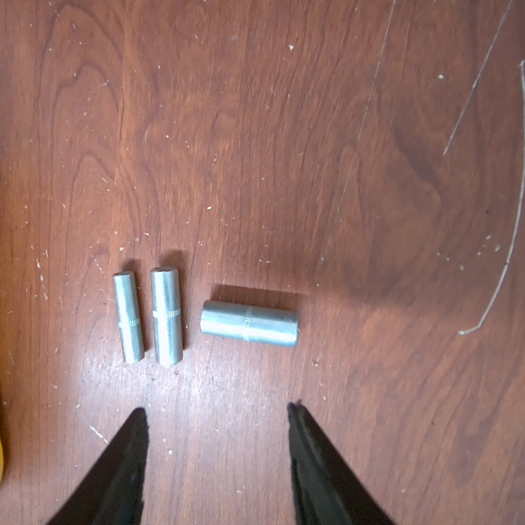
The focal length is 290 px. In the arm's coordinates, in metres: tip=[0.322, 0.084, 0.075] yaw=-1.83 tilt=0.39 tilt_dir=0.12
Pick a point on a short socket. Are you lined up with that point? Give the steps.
Short socket: at (164, 276)
Spot straight below the gripper: (244, 346)
Offset right in the picture ≈ -0.040 m
Offset up in the picture ≈ 0.036 m
Picture right, in the arm's axes = (cos(yaw), sin(yaw)) = (cos(-1.83), sin(-1.83)) = (-0.256, -0.967)
Picture up, in the arm's axes = (-sin(yaw), cos(yaw)) = (0.967, -0.256)
Move = offset right * picture right + offset up * picture up = -0.040 * (-0.256, -0.967) + 0.036 * (0.967, -0.256) = (0.045, 0.029) m
Target = tip + move = (0.322, 0.084) + (0.045, 0.029) = (0.367, 0.113) m
Length of the move = sqrt(0.045^2 + 0.029^2) = 0.054 m
Lined up (within 0.02 m)? 0.054 >= 0.02, so no
